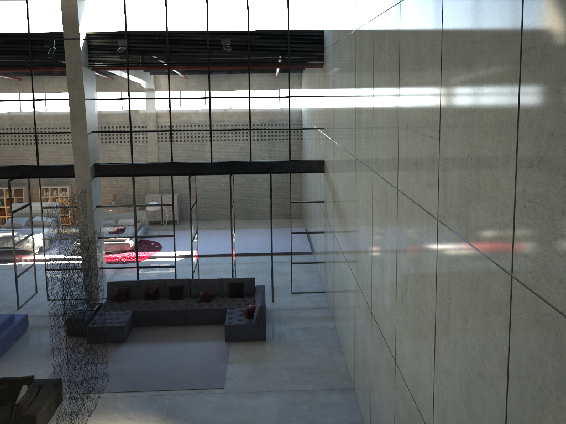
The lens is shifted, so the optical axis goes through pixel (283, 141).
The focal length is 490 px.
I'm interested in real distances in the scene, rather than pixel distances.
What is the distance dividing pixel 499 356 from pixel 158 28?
1156 centimetres

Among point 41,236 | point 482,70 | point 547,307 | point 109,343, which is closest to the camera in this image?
point 547,307

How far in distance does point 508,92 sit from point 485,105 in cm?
36

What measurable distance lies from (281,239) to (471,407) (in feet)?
48.1

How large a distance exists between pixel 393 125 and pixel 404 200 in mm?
1005

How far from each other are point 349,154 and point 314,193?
4318 mm

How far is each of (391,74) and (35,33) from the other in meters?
10.5

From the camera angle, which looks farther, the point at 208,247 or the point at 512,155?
the point at 208,247

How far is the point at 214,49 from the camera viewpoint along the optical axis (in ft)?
42.8

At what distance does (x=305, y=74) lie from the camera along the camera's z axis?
43.3 ft

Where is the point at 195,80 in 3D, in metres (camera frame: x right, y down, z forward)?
(-2.35, -1.63, 13.10)

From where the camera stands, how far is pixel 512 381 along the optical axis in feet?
10.8

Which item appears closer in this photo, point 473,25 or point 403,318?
point 473,25

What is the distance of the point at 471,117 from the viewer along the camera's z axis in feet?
12.7

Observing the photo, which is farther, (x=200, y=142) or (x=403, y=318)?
(x=200, y=142)

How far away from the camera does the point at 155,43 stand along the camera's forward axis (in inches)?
510

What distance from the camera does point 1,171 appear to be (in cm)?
1315

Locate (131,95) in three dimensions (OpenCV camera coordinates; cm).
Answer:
(-409, -123, 1308)

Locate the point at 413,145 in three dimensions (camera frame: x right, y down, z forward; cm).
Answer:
(145, 5, 540)

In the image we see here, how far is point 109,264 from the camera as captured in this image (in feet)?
44.5

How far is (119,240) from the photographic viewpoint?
1350 centimetres

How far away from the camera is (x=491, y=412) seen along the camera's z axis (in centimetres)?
361

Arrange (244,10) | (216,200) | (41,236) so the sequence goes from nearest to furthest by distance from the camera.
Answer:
(244,10) < (41,236) < (216,200)
